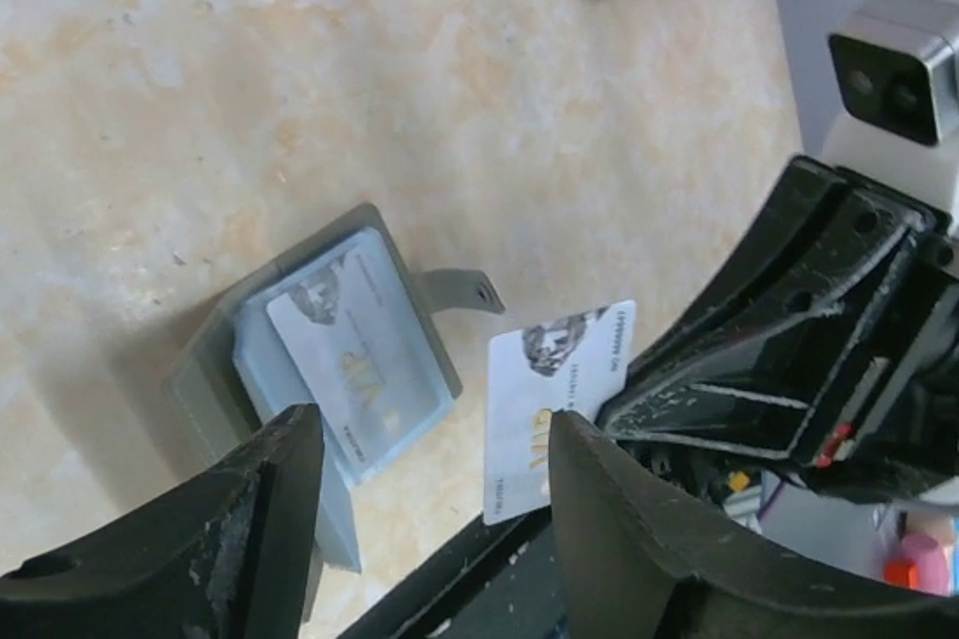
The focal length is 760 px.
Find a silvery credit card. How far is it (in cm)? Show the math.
Location: (332, 315)
Edges: (315, 273), (403, 435)
Size in the image = sqrt((403 - 315)**2 + (435 - 273)**2) = 184 px
True size ~ 8.3 cm
Distance = focal length * true size / size in the image = 760 * 8.3 / 184 = 34.3 cm
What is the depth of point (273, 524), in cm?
10.2
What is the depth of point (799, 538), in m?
0.659
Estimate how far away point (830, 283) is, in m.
0.250
